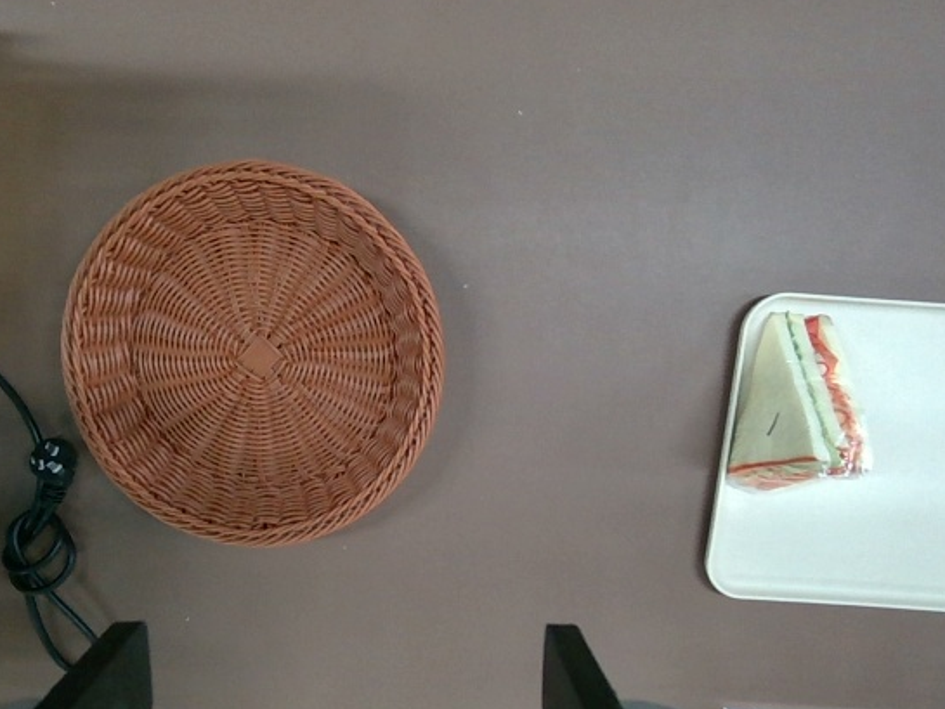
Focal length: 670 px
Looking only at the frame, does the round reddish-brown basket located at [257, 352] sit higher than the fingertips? Yes.
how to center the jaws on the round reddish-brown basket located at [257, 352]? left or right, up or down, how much Left 4.1 inches and up 1.7 inches.
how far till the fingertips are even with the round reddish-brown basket 15.7 inches.
